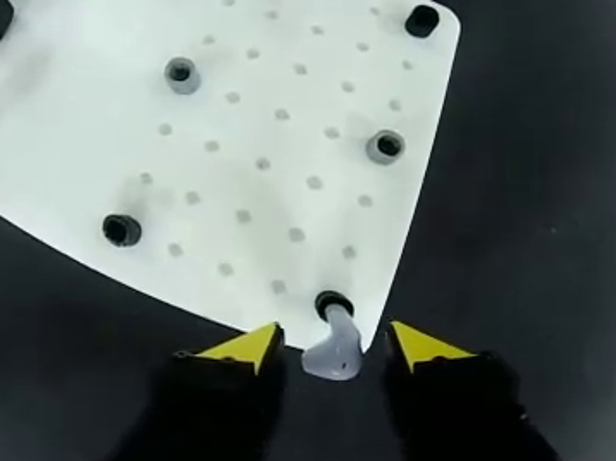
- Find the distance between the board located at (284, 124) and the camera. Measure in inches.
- Estimated at 5.1 in.
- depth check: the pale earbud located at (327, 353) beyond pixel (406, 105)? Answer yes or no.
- no
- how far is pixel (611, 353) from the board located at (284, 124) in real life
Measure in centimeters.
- About 22.8 cm apart.
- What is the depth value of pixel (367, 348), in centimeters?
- Looks like 13.4 cm.
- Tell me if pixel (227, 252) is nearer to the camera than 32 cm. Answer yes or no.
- yes
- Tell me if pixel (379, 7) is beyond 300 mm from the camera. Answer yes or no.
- no
